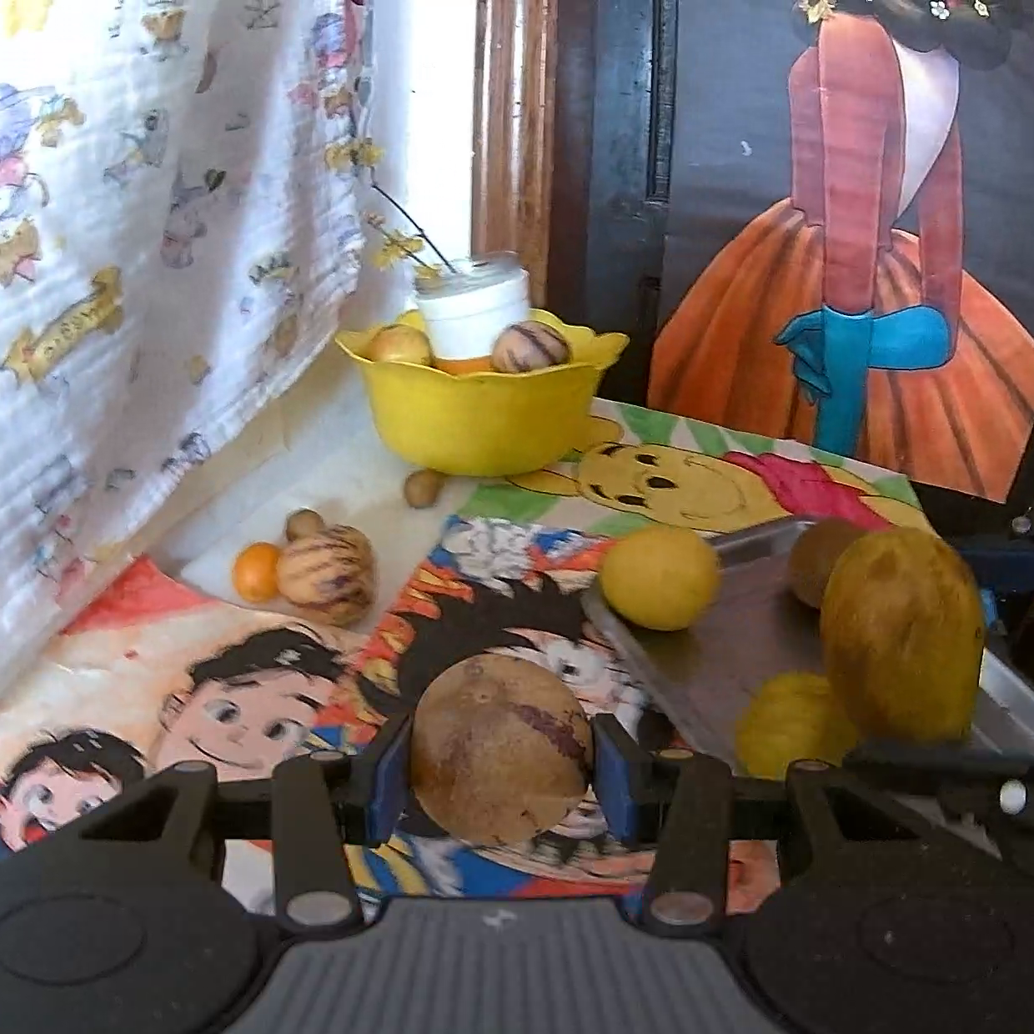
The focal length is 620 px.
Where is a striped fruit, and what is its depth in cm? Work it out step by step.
Location: (328, 574)
Edges: (326, 529), (326, 619)
Apparent size = 619 - 529 = 90 px
Real size: about 4.6 cm
Depth = focal length * real size / apparent size = 620 * 4.6 / 90 = 31.7 cm
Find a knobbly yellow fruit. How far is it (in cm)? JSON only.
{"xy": [795, 723], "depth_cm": 20.9}
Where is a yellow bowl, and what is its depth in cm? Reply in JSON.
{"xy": [487, 409], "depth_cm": 39.9}
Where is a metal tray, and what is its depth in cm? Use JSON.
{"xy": [703, 644], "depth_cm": 31.5}
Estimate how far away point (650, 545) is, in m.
0.307
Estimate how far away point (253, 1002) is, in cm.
4.2
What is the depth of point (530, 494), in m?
0.454
